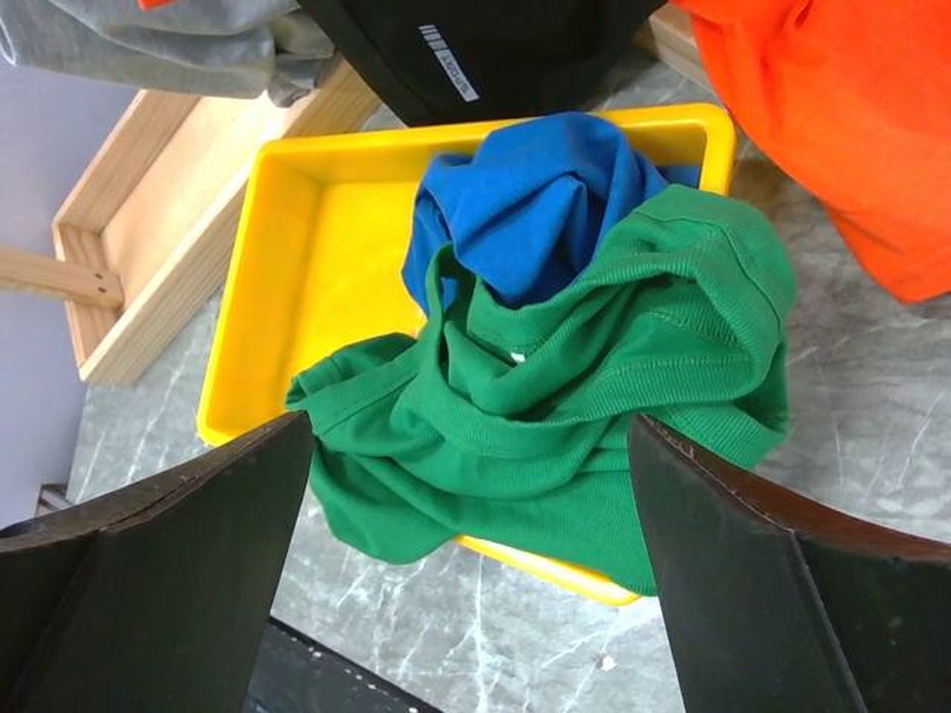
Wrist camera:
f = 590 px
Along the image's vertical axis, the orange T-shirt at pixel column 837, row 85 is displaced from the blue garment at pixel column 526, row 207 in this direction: up.
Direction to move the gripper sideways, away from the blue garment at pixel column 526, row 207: left.
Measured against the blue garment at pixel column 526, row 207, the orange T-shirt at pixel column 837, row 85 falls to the right in the image.
